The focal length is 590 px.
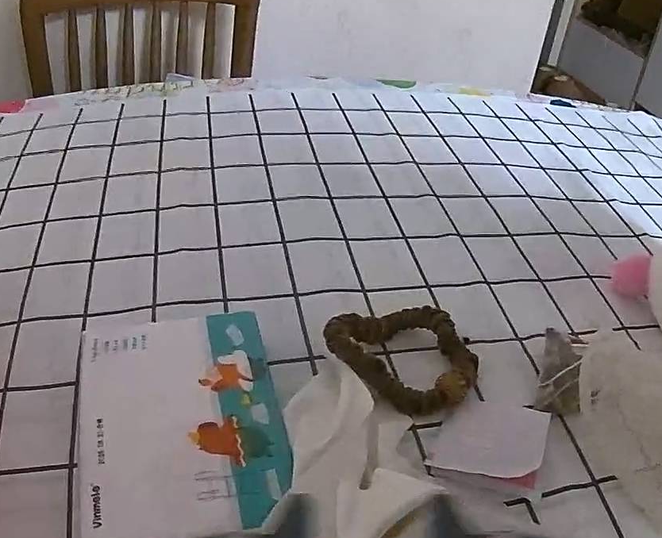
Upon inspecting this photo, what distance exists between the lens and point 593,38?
8.767ft

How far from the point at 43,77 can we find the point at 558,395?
1096mm

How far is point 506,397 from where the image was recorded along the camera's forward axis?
0.277 metres

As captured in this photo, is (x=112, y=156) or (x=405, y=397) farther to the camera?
(x=112, y=156)

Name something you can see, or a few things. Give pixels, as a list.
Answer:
- crumpled white cloth (368, 474)

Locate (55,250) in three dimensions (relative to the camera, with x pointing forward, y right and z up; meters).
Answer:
(0.337, -0.168, 0.016)

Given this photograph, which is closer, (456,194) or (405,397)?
(405,397)

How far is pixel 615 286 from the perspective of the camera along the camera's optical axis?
354 mm

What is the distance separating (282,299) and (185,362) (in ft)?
0.269

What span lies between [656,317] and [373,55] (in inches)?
42.32

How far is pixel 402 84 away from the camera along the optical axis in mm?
580

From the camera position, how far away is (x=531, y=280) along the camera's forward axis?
35.5 centimetres

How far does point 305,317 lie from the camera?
1.017 ft

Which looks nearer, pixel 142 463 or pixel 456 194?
pixel 142 463

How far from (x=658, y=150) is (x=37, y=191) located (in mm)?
589

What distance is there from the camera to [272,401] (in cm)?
23.8

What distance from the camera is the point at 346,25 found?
120.1cm

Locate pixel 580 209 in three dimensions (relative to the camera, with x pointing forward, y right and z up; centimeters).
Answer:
(43.4, 19.2, 5.1)
